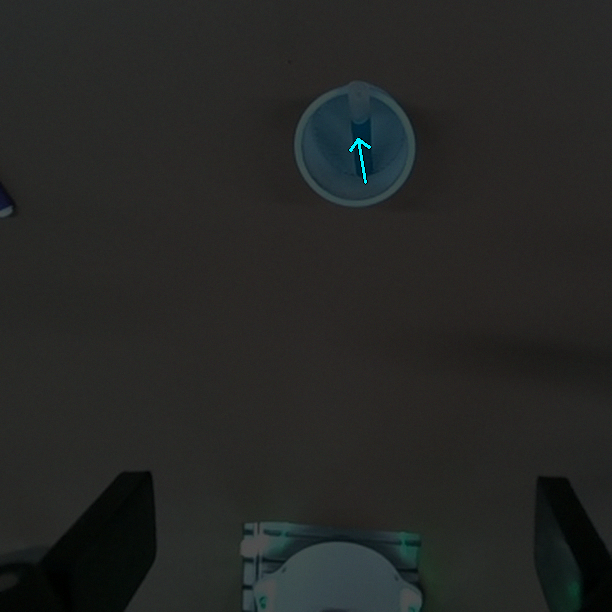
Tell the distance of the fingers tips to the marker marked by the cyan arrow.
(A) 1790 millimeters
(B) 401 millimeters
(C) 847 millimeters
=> B
